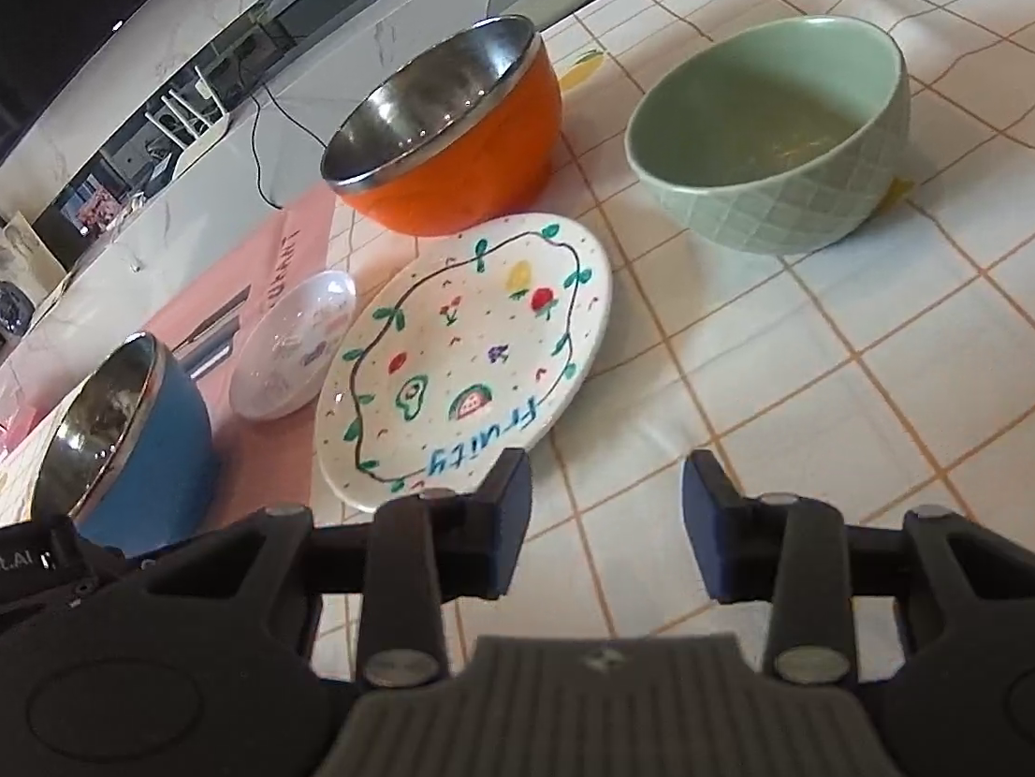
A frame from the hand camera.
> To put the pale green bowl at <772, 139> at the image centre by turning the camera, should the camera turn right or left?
right
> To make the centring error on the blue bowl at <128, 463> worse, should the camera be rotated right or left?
right
